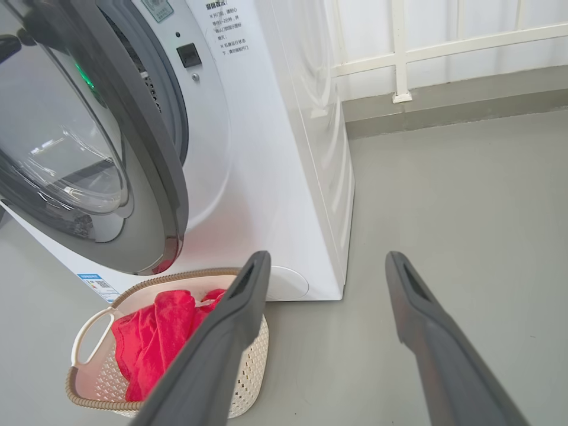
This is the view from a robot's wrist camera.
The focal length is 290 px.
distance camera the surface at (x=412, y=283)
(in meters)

0.088

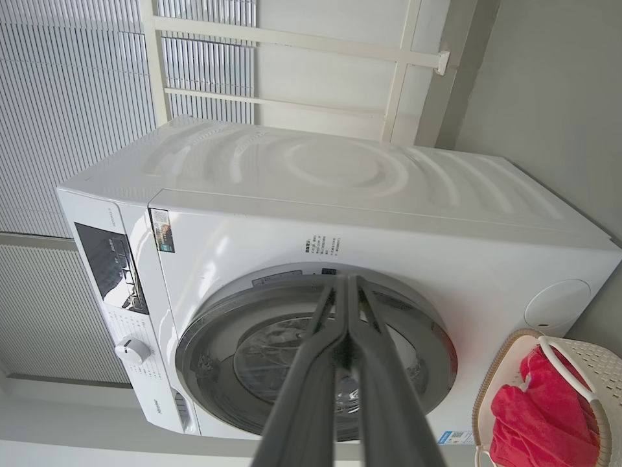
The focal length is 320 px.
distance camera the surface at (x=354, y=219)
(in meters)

0.442

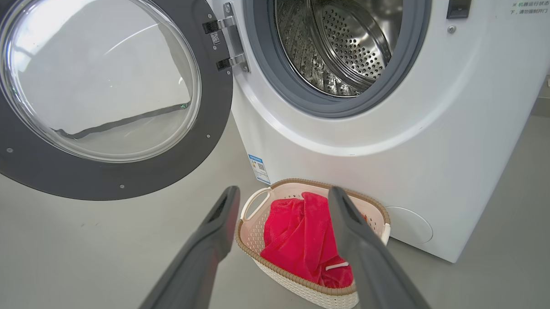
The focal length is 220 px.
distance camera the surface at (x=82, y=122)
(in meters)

0.384

